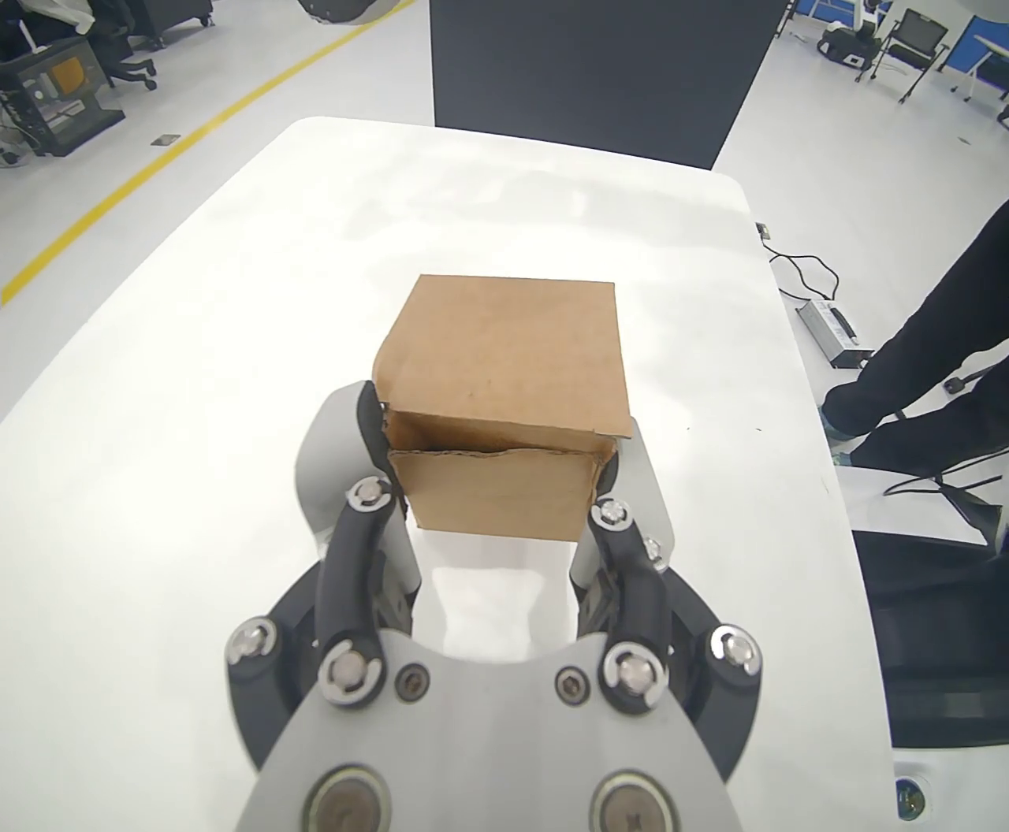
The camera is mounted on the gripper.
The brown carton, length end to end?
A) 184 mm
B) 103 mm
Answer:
B
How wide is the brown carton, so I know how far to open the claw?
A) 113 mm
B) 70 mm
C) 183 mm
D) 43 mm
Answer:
B
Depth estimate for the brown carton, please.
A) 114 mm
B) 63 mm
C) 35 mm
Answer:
A
